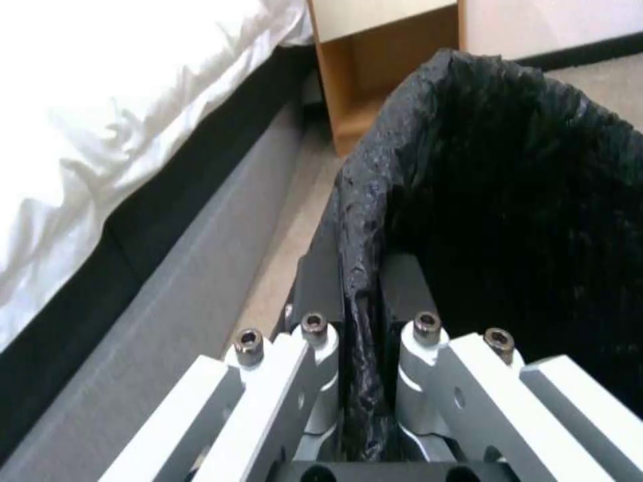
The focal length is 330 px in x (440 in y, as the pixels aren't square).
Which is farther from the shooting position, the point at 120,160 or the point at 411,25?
the point at 411,25

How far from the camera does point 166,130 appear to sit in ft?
1.691

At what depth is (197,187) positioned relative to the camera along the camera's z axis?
0.629 m

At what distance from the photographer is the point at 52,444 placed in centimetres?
40.3

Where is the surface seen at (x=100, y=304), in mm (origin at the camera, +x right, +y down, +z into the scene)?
(-313, 63, 456)

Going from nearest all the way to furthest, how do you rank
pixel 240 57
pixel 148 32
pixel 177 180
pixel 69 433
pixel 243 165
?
pixel 69 433
pixel 148 32
pixel 177 180
pixel 240 57
pixel 243 165

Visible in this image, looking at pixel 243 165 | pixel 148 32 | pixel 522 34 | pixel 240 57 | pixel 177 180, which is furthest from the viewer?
pixel 522 34

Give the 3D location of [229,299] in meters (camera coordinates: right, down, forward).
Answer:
(-0.197, 0.086, 0.684)

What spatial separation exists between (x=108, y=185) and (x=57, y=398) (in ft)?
0.696

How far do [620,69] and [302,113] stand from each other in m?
1.003

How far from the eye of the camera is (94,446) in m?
0.445

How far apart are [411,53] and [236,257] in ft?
2.781

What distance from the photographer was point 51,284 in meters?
0.377

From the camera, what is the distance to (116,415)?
47.0 centimetres

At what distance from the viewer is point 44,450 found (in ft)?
1.297

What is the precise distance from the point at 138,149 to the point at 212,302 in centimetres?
25.9

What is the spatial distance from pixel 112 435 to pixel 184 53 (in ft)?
1.479

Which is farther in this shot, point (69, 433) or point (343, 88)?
point (343, 88)

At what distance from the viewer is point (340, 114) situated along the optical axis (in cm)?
107.9

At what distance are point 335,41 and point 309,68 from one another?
140mm

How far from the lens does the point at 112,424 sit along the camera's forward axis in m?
0.465

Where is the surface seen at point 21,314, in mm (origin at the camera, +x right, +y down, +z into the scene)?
(-326, 57, 351)

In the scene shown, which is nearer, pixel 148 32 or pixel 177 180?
pixel 148 32
